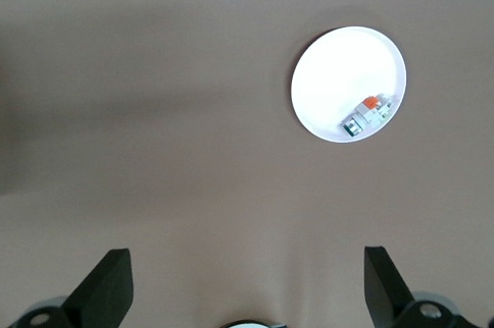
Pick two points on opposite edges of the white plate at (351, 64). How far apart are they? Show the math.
Real span: about 18.5 cm
Edge pixels: (306, 127), (391, 42)
Span in the image = sqrt((391 - 306)^2 + (127 - 42)^2) = 120 px
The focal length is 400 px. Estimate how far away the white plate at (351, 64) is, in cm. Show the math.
Distance = focal length * real span / span in the image = 400 * 18.5 / 120 = 61.7 cm
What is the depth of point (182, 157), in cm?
61.6
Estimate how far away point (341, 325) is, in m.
0.80
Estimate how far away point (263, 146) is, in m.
0.63
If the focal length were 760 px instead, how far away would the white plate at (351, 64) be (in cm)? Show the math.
Distance = focal length * real span / span in the image = 760 * 18.5 / 120 = 117.2 cm
